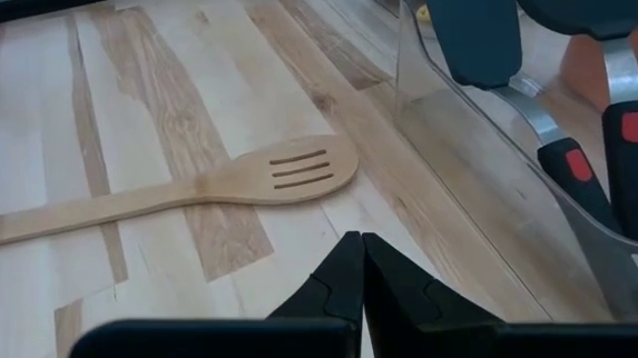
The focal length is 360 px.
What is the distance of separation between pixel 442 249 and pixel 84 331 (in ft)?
0.74

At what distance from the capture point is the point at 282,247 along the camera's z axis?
24.3 centimetres

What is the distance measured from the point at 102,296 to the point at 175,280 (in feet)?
0.14

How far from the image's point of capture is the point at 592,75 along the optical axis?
0.30 metres

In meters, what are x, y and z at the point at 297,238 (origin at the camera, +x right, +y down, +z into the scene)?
(-0.014, 0.041, 0.247)

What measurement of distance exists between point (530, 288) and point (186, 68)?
34.9cm

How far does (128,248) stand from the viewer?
0.24m

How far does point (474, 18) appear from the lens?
25.2cm

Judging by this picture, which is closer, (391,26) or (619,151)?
(619,151)

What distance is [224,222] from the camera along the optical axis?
256mm

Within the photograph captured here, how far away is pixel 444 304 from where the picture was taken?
0.205 feet

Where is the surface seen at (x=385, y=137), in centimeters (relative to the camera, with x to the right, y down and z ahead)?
(5.6, -3.5, 30.2)

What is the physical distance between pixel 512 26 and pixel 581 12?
0.05 m

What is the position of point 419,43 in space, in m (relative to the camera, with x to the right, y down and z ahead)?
(0.063, -0.084, 0.226)

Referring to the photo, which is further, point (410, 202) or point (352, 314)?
point (410, 202)

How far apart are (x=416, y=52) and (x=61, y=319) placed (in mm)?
273

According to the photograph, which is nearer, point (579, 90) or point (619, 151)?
point (619, 151)

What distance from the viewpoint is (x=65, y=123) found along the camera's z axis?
1.048 ft

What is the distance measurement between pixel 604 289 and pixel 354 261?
0.20m

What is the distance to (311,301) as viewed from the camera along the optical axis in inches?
2.53

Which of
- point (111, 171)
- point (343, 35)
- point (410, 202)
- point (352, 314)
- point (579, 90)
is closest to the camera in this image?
point (352, 314)

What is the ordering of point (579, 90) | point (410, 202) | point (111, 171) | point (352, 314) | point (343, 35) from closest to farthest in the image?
1. point (352, 314)
2. point (410, 202)
3. point (111, 171)
4. point (579, 90)
5. point (343, 35)

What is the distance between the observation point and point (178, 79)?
0.35 m
